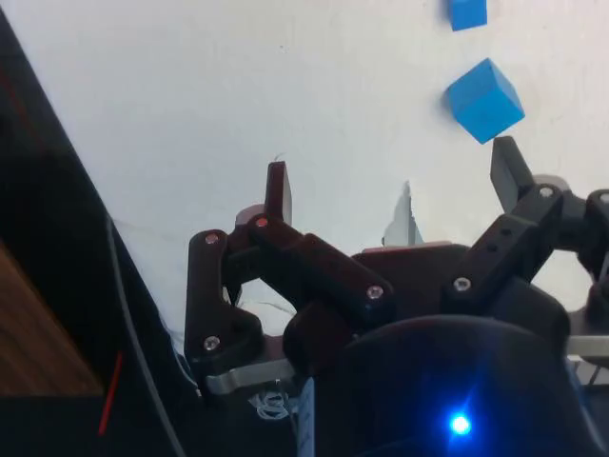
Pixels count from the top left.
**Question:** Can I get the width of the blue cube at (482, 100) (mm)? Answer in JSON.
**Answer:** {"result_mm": 62}

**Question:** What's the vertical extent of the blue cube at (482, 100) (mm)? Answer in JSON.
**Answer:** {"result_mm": 51}

